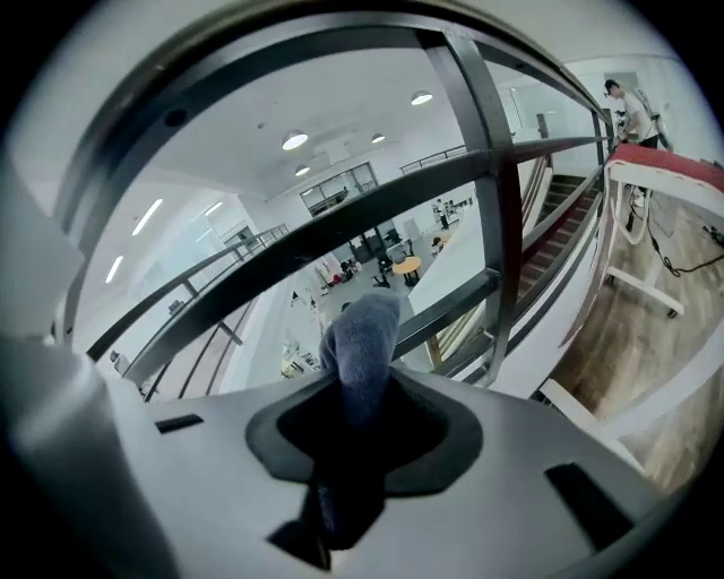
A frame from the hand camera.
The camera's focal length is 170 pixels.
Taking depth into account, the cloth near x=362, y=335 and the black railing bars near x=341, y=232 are 12cm apart.
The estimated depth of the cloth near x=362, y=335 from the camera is 10cm.
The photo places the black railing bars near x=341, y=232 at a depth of 18cm.
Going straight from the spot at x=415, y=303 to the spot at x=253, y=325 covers 206cm.
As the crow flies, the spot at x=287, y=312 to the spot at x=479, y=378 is 263cm.
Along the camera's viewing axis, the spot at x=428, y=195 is 18cm out.
